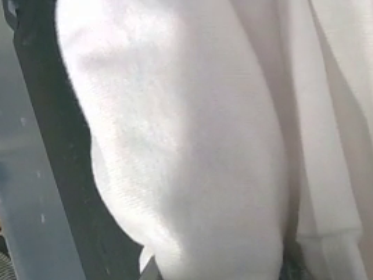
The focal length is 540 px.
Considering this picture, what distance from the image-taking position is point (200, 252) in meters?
0.117

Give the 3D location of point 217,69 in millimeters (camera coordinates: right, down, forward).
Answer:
(7, -16, 126)

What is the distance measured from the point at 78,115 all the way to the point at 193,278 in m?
0.241

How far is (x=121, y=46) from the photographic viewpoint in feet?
0.420

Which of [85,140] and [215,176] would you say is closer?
[215,176]

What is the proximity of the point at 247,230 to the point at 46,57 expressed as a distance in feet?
0.951

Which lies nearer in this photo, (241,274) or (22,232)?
(241,274)

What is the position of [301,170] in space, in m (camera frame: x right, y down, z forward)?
(0.030, 0.008, 0.137)

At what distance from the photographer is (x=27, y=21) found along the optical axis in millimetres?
405

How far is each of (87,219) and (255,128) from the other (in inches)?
10.46

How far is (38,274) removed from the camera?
61.4 cm

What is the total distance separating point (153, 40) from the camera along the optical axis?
0.412 ft

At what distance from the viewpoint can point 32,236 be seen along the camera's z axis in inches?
22.95

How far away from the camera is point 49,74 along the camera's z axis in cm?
37.9

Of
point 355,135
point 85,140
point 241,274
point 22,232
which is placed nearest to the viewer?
point 241,274

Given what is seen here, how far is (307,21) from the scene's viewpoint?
14.5 centimetres

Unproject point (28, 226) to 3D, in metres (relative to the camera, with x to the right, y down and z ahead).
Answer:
(-0.168, 0.094, 0.595)

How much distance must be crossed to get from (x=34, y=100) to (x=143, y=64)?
1.075 ft

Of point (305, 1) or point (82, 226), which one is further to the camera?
point (82, 226)

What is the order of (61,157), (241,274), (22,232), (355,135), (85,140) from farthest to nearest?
(22,232) → (61,157) → (85,140) → (355,135) → (241,274)

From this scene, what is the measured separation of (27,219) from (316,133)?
505 mm

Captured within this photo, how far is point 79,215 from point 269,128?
0.285 metres

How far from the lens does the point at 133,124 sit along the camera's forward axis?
0.413 ft
